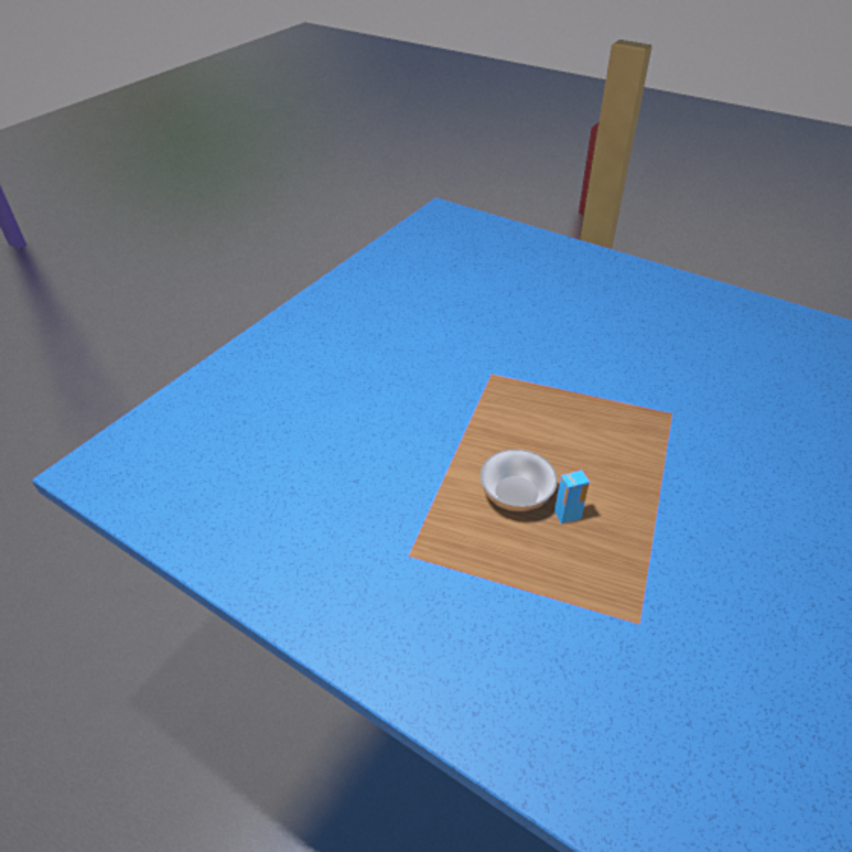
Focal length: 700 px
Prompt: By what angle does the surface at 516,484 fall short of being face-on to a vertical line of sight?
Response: About 1°.

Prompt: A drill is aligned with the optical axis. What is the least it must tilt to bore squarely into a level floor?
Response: About 46°.

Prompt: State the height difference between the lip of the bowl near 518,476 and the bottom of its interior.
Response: About 31mm.

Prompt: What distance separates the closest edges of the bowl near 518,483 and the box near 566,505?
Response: About 6mm.

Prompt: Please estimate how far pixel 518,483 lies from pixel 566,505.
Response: About 90mm.

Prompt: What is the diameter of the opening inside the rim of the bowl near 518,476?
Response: About 94mm.

